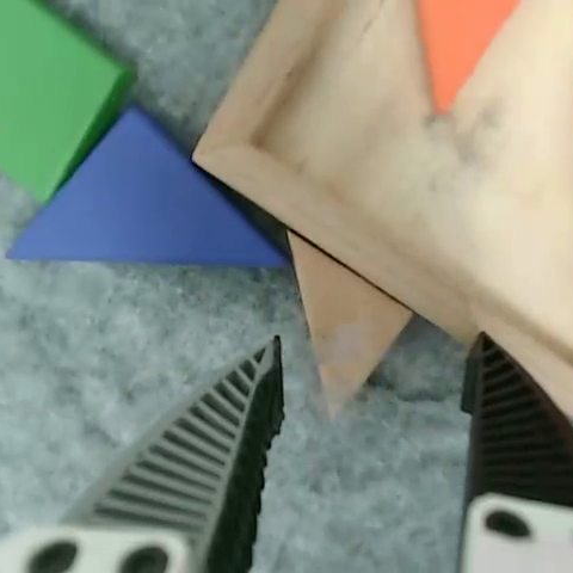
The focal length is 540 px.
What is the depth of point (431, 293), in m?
0.122
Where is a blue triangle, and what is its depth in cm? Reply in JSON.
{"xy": [139, 203], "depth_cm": 12.3}
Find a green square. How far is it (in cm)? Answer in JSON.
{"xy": [43, 92], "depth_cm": 11.8}
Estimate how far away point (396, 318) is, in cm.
12.7
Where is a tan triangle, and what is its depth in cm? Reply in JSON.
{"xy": [356, 321], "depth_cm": 12.7}
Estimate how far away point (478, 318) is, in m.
0.123
